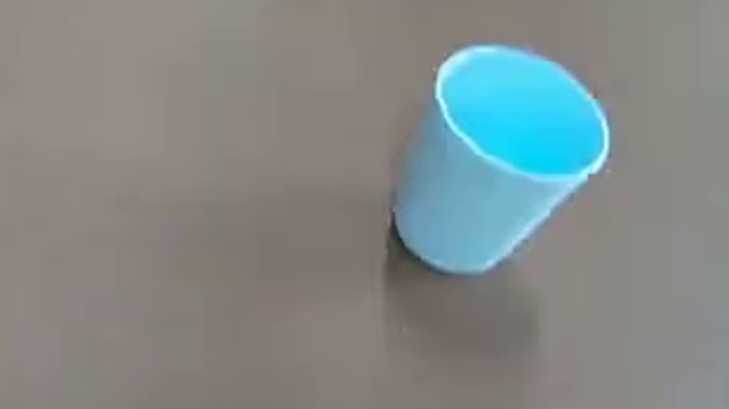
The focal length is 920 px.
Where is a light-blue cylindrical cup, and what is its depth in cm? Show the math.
Position in the image: (513, 135)
Endpoints: (400, 236), (566, 70)
Size in the image = √((566 − 400)² + (236 − 70)²) = 235 px
Real size ≈ 10.2 cm
Distance from the camera = focal length × real size / size in the image = 920 × 10.2 / 235 = 39.9 cm
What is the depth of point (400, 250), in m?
0.437
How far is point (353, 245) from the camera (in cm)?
43.1
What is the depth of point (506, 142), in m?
0.421
